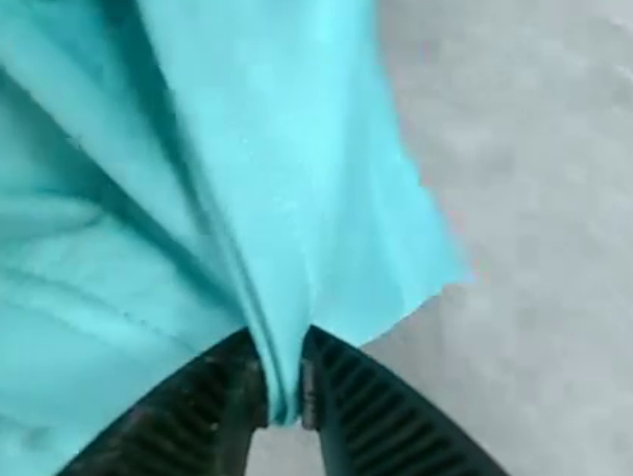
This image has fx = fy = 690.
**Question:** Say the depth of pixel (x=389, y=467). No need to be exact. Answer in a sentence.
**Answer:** Its depth is about 10 centimetres.

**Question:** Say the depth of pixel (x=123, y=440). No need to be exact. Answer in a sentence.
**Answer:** Its depth is about 10 centimetres.

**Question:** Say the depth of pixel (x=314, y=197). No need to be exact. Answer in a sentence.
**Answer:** Its depth is about 14 centimetres.

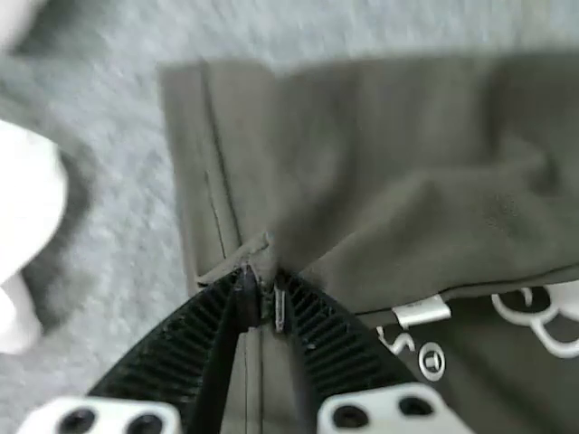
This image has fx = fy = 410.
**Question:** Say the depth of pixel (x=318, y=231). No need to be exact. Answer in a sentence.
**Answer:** Its depth is about 16 centimetres.

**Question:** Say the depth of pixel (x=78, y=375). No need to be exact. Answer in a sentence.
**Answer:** Its depth is about 17 centimetres.

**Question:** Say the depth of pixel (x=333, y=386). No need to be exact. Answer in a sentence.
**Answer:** Its depth is about 8 centimetres.

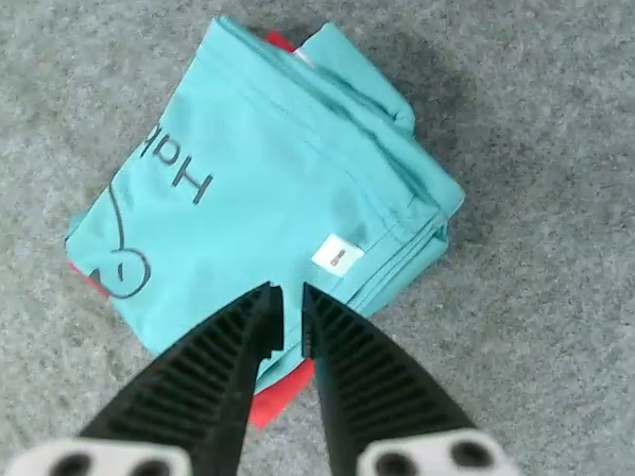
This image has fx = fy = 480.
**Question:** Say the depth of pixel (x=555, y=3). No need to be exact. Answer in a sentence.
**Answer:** Its depth is about 23 centimetres.

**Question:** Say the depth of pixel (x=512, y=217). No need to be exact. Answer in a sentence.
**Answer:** Its depth is about 25 centimetres.

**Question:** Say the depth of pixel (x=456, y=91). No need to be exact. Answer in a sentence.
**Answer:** Its depth is about 24 centimetres.

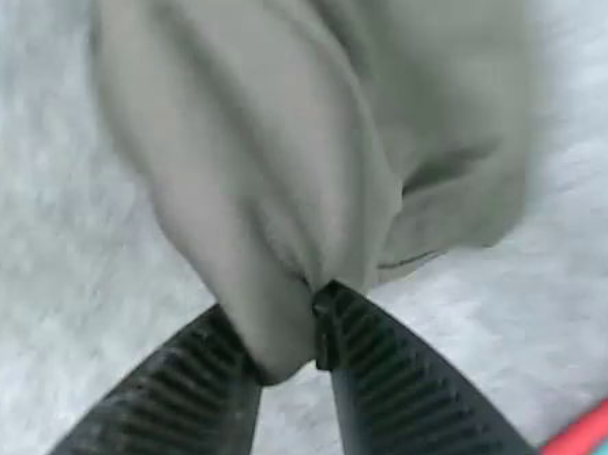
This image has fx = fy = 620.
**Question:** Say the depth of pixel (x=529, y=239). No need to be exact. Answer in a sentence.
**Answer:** Its depth is about 23 centimetres.

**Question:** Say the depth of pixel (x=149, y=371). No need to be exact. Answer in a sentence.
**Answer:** Its depth is about 10 centimetres.

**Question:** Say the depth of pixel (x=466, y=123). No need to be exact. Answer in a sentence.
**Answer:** Its depth is about 20 centimetres.

